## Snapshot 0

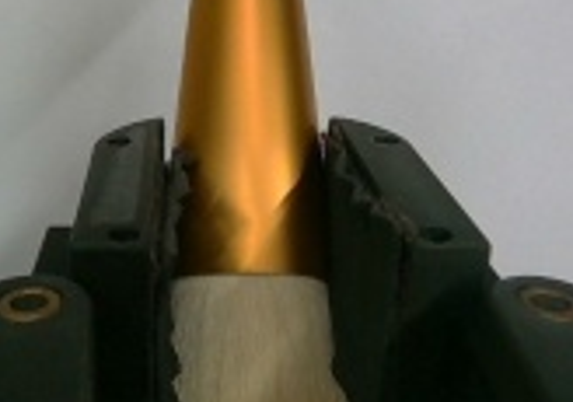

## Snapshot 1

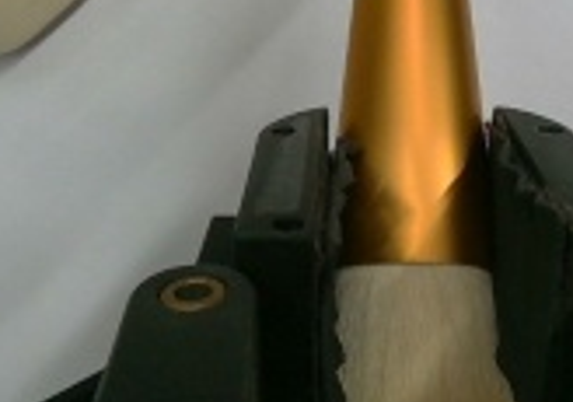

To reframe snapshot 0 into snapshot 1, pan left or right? left
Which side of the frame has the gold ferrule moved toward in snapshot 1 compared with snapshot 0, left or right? right
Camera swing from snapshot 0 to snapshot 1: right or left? left
